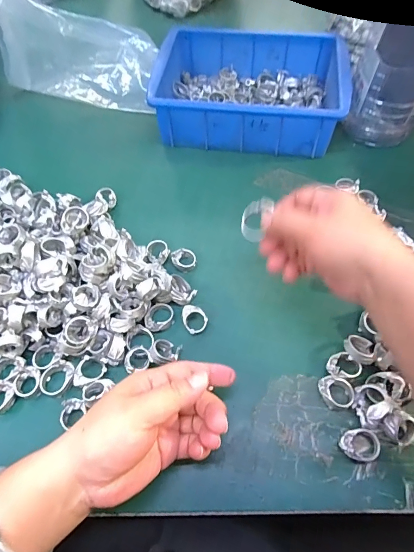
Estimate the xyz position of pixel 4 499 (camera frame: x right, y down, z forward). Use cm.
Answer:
(-12.3, 13.6, 21.7)

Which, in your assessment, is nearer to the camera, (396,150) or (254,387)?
(254,387)

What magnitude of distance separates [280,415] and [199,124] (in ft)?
1.15

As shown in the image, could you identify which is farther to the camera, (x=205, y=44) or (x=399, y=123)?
(x=205, y=44)

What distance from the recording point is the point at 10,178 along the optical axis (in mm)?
437

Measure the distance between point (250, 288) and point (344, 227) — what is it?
0.14 meters

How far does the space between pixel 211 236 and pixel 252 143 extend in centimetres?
14.6

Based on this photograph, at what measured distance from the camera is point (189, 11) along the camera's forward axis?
2.134 ft

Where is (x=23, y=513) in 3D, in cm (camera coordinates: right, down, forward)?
(-11.1, 14.3, 21.5)

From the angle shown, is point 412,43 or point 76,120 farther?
point 76,120

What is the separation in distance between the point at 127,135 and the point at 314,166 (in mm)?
267

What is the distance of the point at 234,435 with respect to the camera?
305 mm

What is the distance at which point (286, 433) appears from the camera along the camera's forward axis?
303mm

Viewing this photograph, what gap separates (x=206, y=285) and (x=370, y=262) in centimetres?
17.8

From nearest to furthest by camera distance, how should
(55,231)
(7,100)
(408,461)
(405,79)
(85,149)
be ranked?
(408,461), (55,231), (405,79), (85,149), (7,100)

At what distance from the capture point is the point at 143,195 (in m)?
0.45

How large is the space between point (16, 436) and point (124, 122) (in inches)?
16.97

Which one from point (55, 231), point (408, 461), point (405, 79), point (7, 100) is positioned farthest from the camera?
point (7, 100)

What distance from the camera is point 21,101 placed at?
55.6 cm

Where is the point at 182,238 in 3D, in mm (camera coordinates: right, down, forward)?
(-29, -43, 412)

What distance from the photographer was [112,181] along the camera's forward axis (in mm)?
467

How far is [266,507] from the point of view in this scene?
0.28m

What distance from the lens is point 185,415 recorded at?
0.28 meters
